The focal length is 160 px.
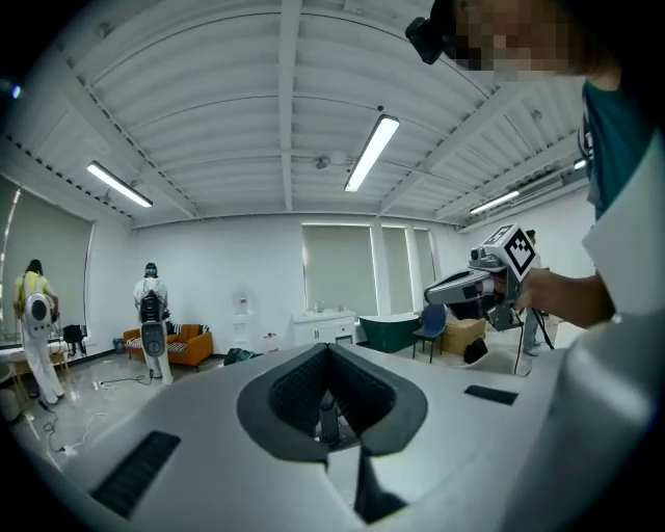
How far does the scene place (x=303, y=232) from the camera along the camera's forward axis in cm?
345.2

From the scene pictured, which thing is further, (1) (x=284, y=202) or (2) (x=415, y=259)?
(2) (x=415, y=259)

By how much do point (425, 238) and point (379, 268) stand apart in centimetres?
199.7

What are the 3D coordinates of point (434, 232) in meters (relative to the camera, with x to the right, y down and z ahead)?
(3.214, -1.055, 4.405)

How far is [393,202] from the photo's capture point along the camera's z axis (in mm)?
3127

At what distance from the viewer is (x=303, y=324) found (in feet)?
8.287

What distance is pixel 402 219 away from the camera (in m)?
4.184

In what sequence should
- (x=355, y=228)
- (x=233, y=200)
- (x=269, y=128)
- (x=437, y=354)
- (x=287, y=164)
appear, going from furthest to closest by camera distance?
1. (x=355, y=228)
2. (x=233, y=200)
3. (x=437, y=354)
4. (x=287, y=164)
5. (x=269, y=128)

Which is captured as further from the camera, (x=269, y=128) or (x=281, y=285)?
(x=281, y=285)

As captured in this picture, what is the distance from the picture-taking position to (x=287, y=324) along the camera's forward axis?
300.3 centimetres

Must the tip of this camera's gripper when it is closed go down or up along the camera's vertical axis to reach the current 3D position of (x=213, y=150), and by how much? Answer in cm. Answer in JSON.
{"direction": "up", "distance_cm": 157.4}

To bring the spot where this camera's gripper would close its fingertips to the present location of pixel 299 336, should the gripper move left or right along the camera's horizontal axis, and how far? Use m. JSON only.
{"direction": "left", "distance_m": 0.566}

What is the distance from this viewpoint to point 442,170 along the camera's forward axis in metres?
2.316

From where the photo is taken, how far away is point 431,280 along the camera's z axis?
13.404 ft

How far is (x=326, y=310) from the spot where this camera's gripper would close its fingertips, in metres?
3.257

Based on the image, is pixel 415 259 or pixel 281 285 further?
pixel 415 259

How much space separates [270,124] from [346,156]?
3.199 ft

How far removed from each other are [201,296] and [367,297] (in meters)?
3.658

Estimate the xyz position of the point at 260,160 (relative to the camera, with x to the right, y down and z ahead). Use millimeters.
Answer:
(-1051, -1521, 1902)

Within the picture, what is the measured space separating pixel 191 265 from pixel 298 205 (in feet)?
8.796

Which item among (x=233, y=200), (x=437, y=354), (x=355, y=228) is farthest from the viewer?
(x=355, y=228)

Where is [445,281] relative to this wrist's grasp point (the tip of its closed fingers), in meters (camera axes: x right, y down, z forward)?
(0.196, -0.025, 0.140)

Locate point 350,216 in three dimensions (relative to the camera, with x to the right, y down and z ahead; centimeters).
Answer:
(43.7, -121.7, 378.5)

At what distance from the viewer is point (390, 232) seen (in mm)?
4061

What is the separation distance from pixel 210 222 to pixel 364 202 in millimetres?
3568

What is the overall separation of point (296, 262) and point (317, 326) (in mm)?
1398

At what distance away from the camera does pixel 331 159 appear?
1701 millimetres
